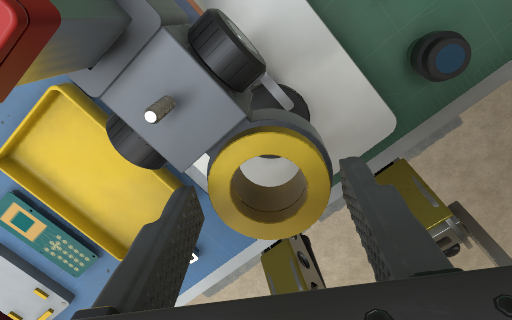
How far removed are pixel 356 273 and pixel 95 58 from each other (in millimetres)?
1431

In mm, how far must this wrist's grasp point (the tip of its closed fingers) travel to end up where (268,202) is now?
26

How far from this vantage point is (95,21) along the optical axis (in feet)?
0.30

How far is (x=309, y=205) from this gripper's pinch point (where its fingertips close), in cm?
2.1

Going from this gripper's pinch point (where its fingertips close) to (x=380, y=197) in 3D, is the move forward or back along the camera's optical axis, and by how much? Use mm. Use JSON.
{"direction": "back", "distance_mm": 45}

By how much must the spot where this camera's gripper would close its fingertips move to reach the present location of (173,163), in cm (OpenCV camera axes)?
(-4.1, -1.3, -1.5)

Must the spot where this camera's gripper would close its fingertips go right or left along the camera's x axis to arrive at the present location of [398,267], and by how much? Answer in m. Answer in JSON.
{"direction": "right", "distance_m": 0.030}

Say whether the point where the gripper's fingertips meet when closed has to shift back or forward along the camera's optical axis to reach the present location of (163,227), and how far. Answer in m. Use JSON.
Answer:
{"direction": "back", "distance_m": 0.031}

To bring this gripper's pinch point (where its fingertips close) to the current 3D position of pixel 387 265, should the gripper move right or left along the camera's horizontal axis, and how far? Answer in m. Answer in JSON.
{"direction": "right", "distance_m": 0.028}

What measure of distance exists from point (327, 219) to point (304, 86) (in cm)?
108.5

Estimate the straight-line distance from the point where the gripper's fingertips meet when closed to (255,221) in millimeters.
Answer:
19

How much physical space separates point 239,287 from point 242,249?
1196mm

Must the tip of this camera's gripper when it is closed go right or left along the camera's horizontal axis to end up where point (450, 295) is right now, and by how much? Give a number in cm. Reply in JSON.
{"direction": "right", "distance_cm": 2.8}

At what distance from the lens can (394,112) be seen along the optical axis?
0.26 meters

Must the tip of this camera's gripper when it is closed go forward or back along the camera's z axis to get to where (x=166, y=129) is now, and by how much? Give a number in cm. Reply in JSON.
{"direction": "back", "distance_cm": 2.2}

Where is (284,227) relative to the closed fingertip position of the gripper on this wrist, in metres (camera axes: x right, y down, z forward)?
(0.008, 0.019, 0.007)

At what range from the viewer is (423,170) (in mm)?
1147

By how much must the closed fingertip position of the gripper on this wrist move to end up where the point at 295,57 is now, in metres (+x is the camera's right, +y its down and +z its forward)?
(0.023, -0.089, 0.078)

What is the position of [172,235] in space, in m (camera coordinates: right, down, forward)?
(-0.031, 0.028, 0.118)

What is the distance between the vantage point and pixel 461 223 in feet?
1.35
